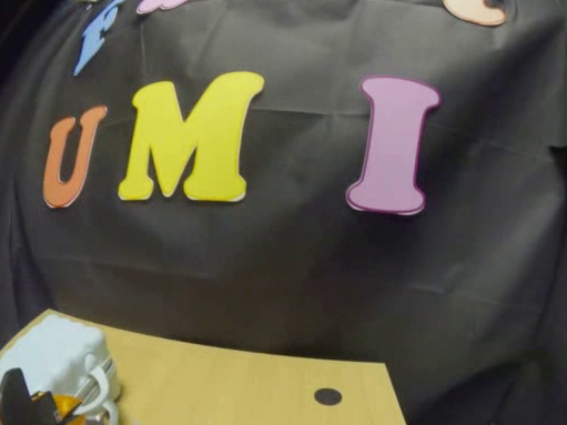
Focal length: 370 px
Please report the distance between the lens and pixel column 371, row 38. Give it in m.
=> about 0.714 m
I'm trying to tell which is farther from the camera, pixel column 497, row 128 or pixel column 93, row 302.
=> pixel column 93, row 302
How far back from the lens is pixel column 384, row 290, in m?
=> about 0.745 m
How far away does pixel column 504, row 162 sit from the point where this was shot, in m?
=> about 0.699 m
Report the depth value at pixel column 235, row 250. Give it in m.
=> about 0.760 m
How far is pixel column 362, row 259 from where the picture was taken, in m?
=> about 0.743 m
